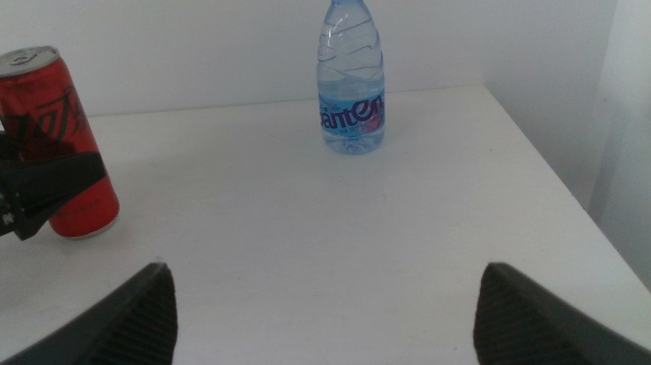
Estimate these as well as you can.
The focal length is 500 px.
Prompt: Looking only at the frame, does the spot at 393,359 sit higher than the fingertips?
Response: No.

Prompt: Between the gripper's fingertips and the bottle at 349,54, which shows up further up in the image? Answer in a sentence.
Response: The bottle at 349,54 is further up in the image.

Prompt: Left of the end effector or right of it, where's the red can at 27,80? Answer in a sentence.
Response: Aligning the TCP with the red can at 27,80 requires a shift to the left.

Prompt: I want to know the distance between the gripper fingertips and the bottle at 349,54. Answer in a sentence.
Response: The distance separating the bottle at 349,54 from the fingertips is 35.3 centimetres.

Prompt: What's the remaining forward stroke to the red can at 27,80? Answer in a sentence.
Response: For the fingertips to be even with the red can at 27,80, the arm must advance 23.3 centimetres.

